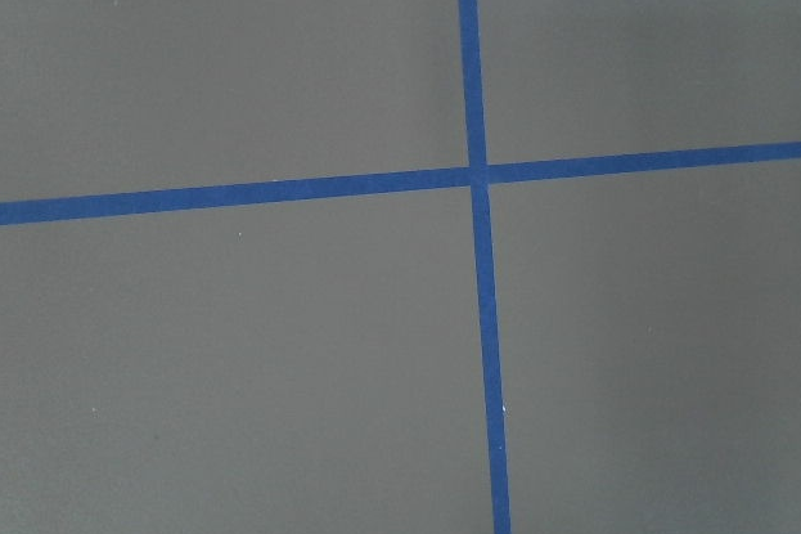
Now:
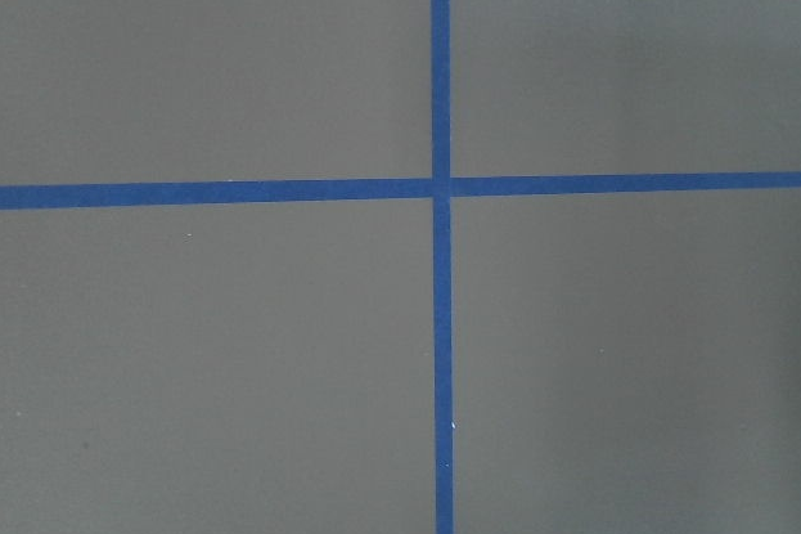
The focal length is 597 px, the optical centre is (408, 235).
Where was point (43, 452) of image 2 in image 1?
[117, 445]
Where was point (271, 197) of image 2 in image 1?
[315, 194]
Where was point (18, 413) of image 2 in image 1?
[93, 409]
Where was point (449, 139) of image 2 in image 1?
[484, 127]
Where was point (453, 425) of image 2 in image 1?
[504, 408]
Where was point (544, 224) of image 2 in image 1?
[584, 206]
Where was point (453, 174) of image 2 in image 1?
[489, 161]
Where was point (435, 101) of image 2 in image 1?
[467, 90]
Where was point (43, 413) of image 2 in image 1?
[115, 409]
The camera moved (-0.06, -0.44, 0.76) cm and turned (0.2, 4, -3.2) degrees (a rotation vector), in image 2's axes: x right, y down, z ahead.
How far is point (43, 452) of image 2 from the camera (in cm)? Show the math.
Same point in image 1: (117, 445)
Lens distortion: small
Corrected for the turn = (117, 445) rotated by (-0.2, -4, 3.2) degrees = (51, 437)
Parallax in y = 437 - 452 = -15 px
Pixels from centre = 437 - 235 = 202 px
Depth = (focal length · move down - pixels from centre · move ahead) / parallax = (597 · (-0.44) - 202 · 0.76) / (-15) = (-262.68 - 153.52) / (-15) = -416.2 / (-15) = 27.7 cm
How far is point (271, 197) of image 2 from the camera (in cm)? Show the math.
Same point in image 1: (315, 194)
Lens distortion: small
Corrected for the turn = (315, 194) rotated by (-0.2, -4, 3.2) degrees = (274, 189)
Parallax in y = 189 - 197 = -8 px, too small to triangulate
Depth ≈ 29.0 cm
